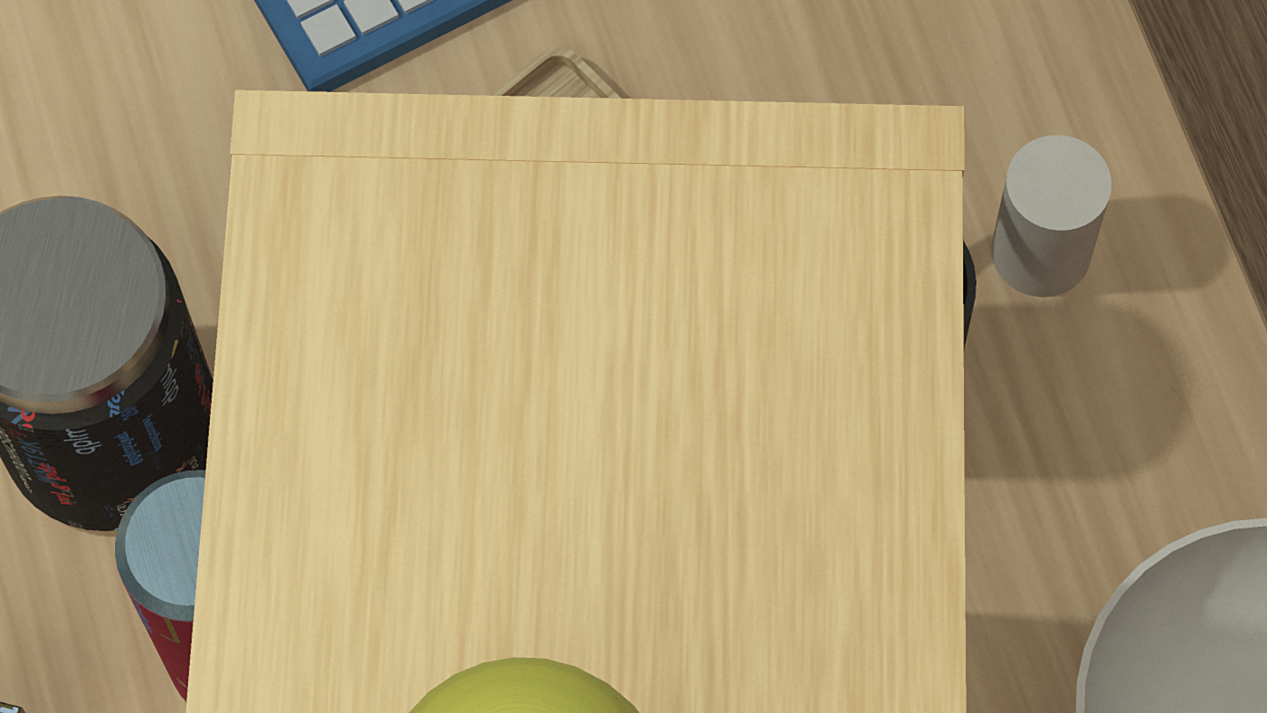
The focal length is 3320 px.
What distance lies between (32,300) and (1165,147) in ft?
1.475

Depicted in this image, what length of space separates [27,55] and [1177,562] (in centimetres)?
49.4

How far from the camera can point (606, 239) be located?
0.828m

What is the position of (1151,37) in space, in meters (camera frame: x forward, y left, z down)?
(2.160, -0.337, -0.208)

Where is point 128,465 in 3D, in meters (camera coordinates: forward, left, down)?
(1.183, 0.180, 0.039)

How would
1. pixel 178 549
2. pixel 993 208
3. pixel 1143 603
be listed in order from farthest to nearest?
pixel 993 208, pixel 1143 603, pixel 178 549

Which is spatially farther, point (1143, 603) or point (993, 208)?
point (993, 208)

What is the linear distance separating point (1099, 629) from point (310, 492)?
450 millimetres

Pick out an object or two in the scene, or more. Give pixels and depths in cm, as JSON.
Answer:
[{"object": "cylinder", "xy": [1050, 215], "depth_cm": 121.9}]

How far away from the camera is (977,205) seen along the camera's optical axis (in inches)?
50.80

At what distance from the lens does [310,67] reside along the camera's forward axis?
1300 millimetres

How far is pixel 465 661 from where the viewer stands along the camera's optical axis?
0.788 metres

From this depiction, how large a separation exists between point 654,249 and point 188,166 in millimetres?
509

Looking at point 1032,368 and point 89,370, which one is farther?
point 1032,368

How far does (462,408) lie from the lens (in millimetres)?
812

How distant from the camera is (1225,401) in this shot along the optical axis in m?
1.259

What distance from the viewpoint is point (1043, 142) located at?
1.230 meters

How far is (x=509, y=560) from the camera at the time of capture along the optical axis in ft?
2.615
